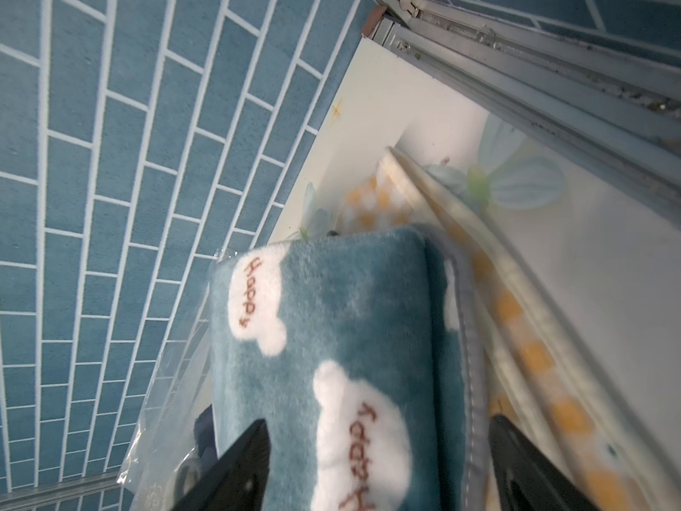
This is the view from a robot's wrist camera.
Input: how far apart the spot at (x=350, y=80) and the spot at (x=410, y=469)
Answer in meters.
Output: approximately 0.359 m
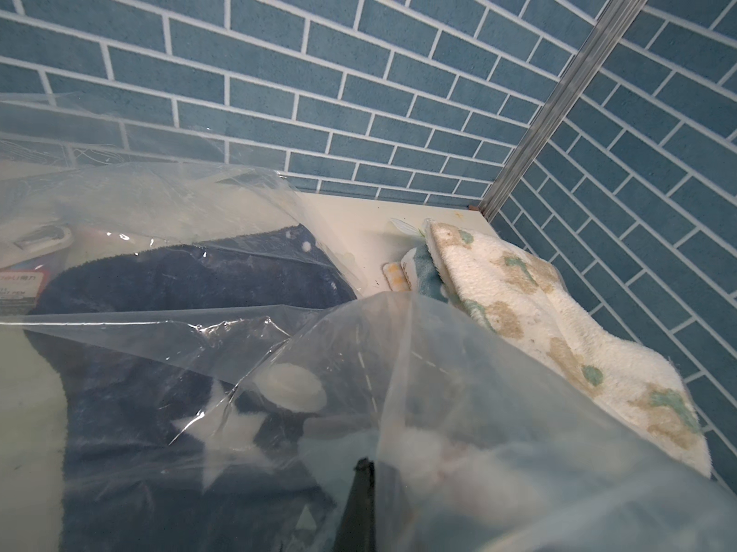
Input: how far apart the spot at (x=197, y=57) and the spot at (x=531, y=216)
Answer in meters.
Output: approximately 0.627 m
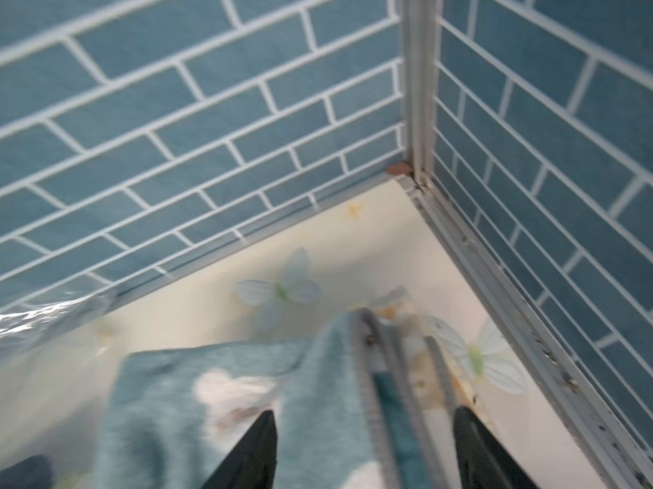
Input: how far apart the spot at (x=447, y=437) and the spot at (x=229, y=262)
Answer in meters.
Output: approximately 0.347 m
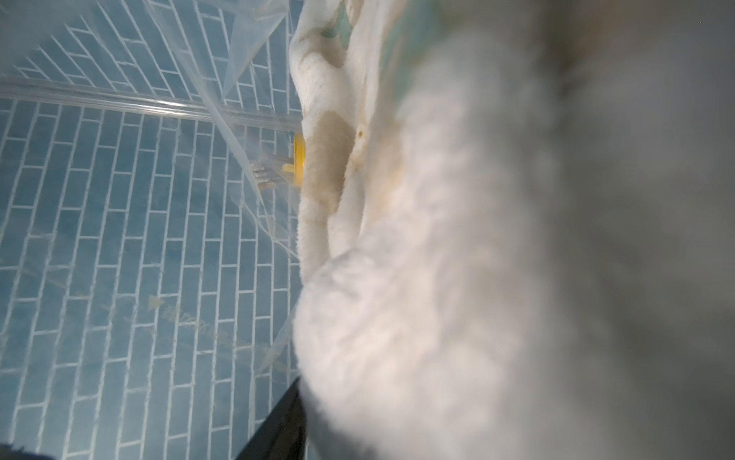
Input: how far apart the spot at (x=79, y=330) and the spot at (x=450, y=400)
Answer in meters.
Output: approximately 0.790 m
